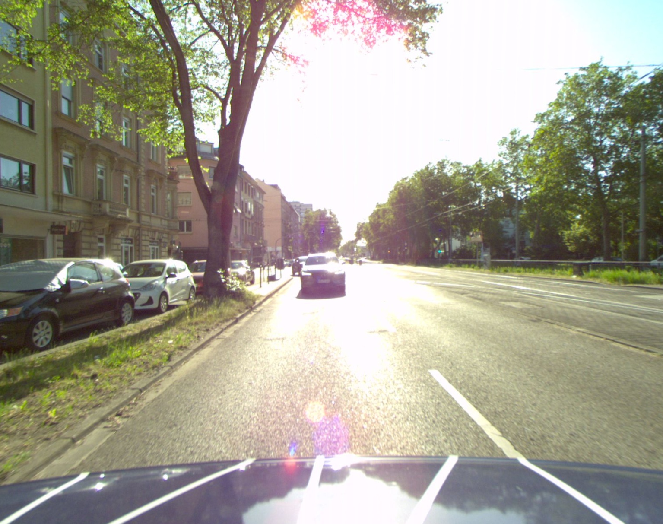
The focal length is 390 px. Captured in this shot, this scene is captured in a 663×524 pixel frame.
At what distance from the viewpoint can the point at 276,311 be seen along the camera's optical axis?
1199cm

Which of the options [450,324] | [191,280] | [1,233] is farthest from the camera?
[1,233]

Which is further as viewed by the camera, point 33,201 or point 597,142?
point 597,142

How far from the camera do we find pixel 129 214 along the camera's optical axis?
22697 millimetres

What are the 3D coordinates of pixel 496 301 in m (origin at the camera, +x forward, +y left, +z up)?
(11.64, -4.77, -1.16)

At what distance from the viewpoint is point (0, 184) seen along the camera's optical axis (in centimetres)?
1510

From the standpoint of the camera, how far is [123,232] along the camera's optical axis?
23506 mm

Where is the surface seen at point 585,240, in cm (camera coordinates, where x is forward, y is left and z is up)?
(5975, -3768, 322)

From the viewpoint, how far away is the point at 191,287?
12.9m

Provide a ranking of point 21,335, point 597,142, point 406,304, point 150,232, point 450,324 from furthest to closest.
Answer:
1. point 597,142
2. point 150,232
3. point 406,304
4. point 450,324
5. point 21,335

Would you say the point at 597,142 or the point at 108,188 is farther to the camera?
the point at 597,142

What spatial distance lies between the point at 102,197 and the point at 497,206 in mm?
61304

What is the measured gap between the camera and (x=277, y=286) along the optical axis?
20.3 meters

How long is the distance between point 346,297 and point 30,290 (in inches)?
366

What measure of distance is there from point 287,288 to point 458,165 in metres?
62.3

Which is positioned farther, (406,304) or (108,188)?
(108,188)

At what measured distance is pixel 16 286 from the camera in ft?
21.3

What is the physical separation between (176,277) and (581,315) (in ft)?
35.2

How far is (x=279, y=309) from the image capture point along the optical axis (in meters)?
12.3

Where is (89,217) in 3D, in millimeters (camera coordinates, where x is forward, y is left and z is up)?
(19901, 12558, 2322)

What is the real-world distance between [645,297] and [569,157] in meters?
27.5

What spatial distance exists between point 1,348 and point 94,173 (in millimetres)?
18082

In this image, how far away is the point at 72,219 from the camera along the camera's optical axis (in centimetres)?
1691
